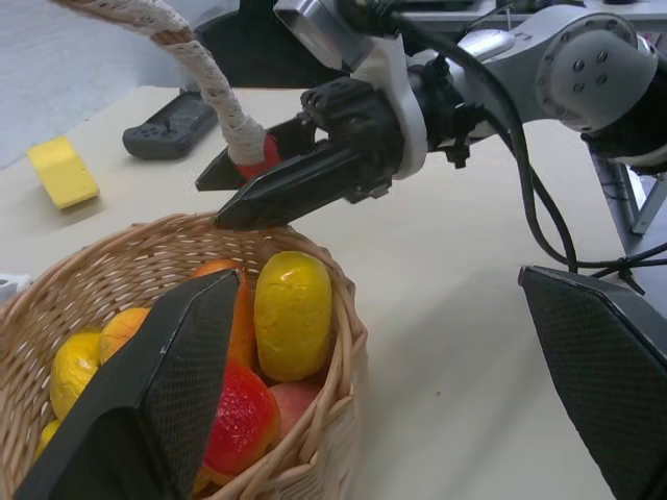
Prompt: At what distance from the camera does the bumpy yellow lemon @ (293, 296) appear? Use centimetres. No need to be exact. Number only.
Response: 21

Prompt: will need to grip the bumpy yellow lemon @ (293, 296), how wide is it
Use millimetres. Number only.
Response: 41

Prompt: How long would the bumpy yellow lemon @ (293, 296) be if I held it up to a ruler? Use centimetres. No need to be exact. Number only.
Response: 7

